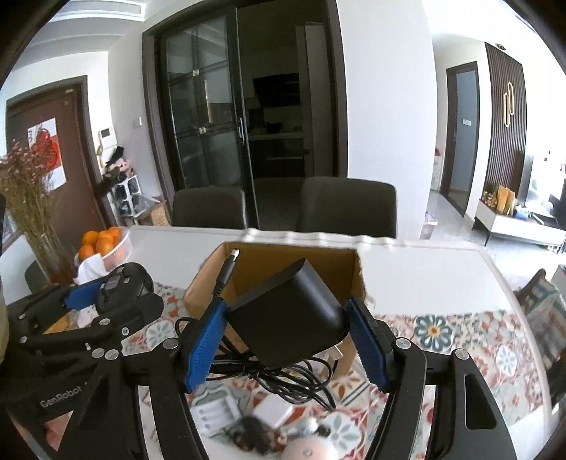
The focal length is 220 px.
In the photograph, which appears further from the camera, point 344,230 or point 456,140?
point 456,140

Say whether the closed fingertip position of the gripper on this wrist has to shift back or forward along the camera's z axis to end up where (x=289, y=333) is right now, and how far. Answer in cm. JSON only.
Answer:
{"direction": "back", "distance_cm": 2.9}

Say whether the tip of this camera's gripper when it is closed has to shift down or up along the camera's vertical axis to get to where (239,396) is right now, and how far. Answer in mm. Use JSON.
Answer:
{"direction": "down", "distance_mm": 206}

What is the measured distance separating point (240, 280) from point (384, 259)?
14.71 inches

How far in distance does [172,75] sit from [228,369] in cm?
204.2

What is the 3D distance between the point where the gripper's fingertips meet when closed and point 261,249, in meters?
0.23

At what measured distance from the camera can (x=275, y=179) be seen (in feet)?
11.61

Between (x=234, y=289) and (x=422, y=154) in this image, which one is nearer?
(x=234, y=289)

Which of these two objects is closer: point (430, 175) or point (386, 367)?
point (386, 367)

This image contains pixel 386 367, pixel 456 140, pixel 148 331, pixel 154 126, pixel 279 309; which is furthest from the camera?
pixel 456 140

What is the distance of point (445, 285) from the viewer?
427 mm

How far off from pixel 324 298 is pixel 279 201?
273.1cm

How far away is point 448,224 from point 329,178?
218.8cm

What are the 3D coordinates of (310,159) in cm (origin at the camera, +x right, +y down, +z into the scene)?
(19.2, -66.2, 162.6)

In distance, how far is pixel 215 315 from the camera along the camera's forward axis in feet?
0.32

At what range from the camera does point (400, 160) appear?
1199 mm

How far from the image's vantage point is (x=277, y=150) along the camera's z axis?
3.18 m

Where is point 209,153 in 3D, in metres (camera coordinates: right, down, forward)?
(-0.622, -0.736, 1.593)

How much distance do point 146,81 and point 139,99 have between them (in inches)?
7.59

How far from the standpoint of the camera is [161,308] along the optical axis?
12.8 cm

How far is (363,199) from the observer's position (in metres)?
0.76

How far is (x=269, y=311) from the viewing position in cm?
10.0

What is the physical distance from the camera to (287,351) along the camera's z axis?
0.339 feet

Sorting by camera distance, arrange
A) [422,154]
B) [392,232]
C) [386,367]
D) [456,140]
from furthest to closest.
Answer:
[456,140] > [422,154] > [392,232] > [386,367]

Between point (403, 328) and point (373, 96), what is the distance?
4.190 ft

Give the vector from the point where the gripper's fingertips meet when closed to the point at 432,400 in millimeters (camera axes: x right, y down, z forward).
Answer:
(235, 215, 93)

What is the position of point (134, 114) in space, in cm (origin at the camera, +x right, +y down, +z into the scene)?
(-137.2, -117.2, 135.1)
